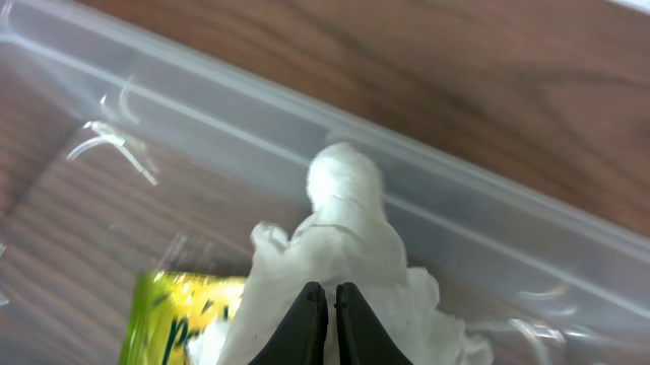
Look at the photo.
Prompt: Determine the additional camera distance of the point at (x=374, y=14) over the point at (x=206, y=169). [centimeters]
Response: About 4.7 centimetres.

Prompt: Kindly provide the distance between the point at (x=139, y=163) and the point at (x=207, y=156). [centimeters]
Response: About 3.9 centimetres.

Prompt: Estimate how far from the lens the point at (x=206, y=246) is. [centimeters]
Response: About 17.6 centimetres.

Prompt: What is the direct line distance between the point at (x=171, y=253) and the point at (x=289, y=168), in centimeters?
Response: About 7.9 centimetres.

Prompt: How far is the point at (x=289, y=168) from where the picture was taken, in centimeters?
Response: About 19.4 centimetres.

